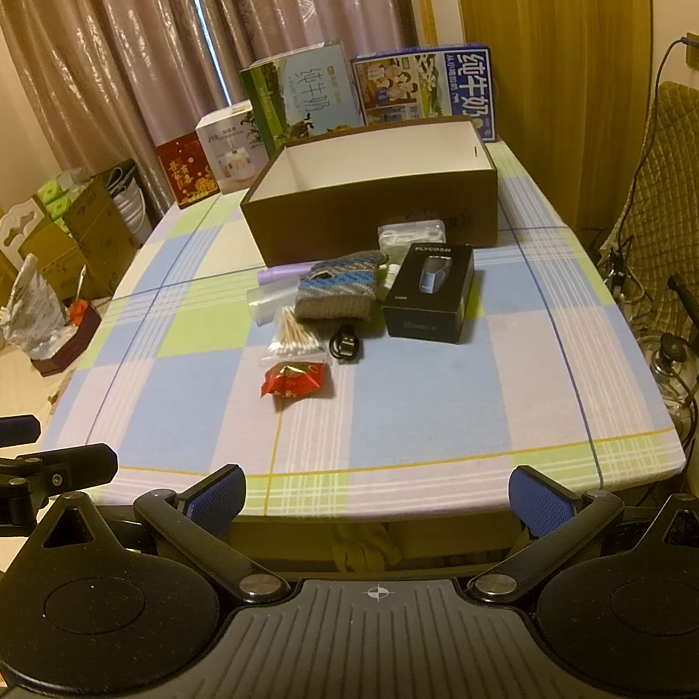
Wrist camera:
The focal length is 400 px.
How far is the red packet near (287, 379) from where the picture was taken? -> About 40.8 cm from the camera.
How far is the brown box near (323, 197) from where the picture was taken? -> About 48.1 cm from the camera.
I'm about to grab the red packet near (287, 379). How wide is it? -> I'd say 3.7 cm.
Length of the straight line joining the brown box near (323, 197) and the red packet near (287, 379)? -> It comes to 24.5 cm.
